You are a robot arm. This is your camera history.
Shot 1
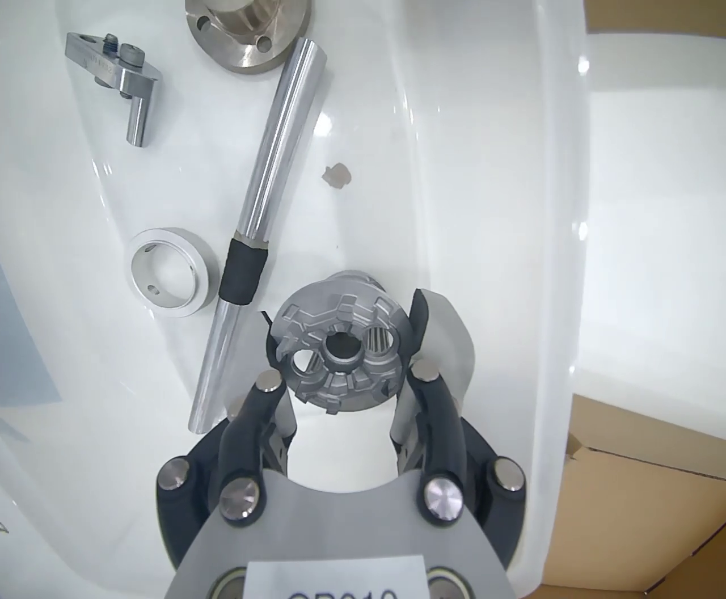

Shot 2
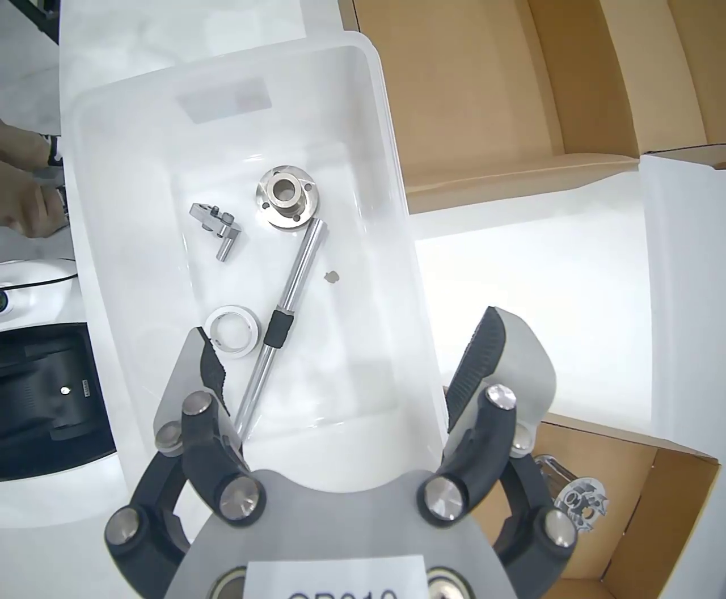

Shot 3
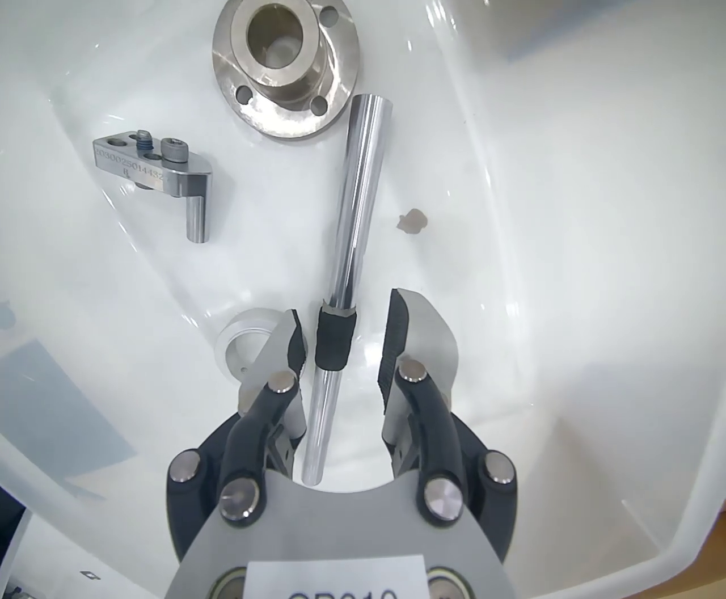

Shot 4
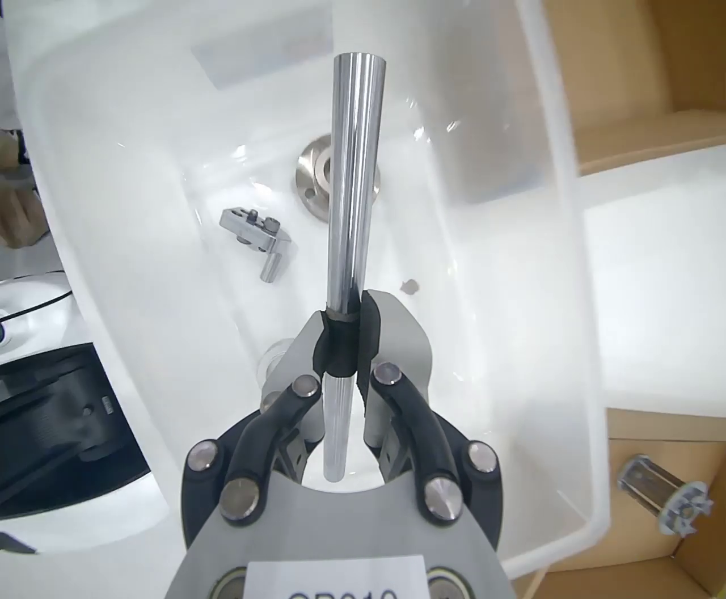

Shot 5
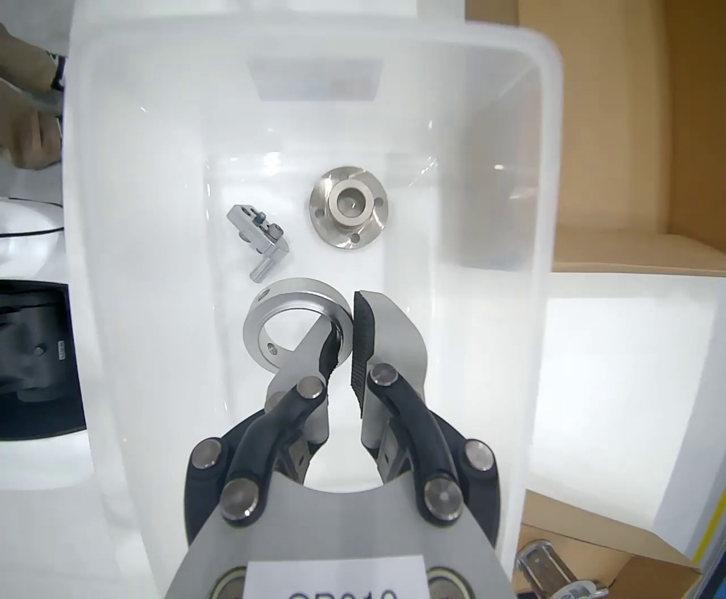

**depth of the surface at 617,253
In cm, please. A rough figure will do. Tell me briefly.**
Approximately 16 centimeters.

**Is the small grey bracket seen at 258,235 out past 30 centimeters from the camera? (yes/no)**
no

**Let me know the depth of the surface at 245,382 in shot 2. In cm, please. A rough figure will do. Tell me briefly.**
It's roughly 26 centimeters from the lens.

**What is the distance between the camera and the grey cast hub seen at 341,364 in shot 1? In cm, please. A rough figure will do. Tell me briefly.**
Looks like 10 centimeters.

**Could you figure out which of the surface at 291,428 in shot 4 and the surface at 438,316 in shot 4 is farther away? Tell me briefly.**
The surface at 438,316 in shot 4 is farther.

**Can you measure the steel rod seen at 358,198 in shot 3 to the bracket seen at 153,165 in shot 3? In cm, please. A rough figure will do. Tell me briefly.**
Around 8 centimeters, point to point.

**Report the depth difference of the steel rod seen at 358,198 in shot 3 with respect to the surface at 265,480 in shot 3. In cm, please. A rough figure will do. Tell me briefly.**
The gap is 7 centimeters.

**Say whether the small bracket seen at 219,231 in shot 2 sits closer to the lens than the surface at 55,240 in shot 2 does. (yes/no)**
yes

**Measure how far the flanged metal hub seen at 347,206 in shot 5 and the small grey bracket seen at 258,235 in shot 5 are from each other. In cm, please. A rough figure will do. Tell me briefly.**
It comes to 6 centimeters.

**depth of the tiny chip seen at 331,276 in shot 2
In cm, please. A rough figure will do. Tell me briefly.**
Estimated at 26 centimeters.

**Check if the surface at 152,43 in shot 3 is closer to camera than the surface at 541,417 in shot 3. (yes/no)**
yes

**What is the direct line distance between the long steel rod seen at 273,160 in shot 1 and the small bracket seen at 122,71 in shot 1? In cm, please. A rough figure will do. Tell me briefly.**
Roughly 7 centimeters in a straight line.

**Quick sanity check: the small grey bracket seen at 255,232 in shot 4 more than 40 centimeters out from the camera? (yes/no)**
no

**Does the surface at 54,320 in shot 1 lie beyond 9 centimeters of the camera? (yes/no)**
yes

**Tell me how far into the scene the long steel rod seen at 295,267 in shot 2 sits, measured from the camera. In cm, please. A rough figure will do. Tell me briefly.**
I'd estimate 25 centimeters.

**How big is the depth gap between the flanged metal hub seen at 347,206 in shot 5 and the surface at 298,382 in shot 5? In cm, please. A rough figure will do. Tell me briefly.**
Just about 10 centimeters.

